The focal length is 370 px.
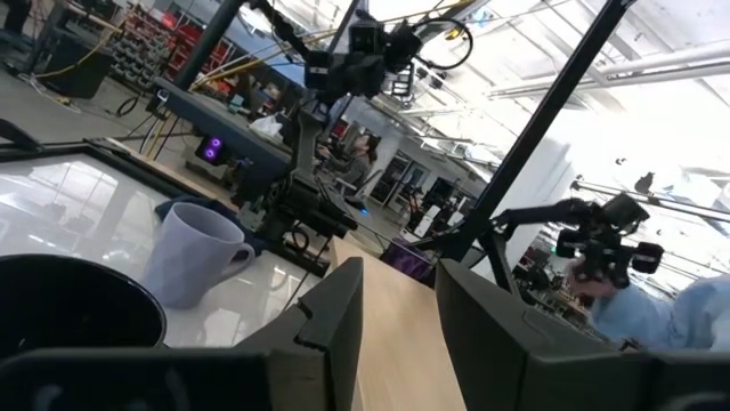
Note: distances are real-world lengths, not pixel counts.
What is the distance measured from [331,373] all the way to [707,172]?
15.804ft

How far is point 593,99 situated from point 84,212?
4181mm

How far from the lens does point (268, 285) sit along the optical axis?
579mm

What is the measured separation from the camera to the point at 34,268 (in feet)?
0.826

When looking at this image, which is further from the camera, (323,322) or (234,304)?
(234,304)

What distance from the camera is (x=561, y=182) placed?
3.684 meters

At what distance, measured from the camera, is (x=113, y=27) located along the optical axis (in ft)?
11.228

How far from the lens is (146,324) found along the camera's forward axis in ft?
0.901

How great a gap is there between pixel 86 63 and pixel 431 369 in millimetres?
4208

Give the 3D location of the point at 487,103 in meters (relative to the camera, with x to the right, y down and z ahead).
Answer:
(1.442, -1.273, 4.450)

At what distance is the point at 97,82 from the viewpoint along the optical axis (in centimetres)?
341.7

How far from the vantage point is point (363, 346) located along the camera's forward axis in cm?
26.3

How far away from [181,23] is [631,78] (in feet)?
13.404

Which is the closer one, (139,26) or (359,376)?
(359,376)

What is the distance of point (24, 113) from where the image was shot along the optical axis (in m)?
2.389

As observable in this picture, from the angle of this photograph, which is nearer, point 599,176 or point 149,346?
point 149,346

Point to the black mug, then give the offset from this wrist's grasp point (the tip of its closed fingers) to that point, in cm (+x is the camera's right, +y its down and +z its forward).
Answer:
(57,311), offset (-23.8, 5.6, 15.9)

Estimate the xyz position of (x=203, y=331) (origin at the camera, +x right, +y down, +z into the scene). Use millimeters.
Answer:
(-179, 133, 398)
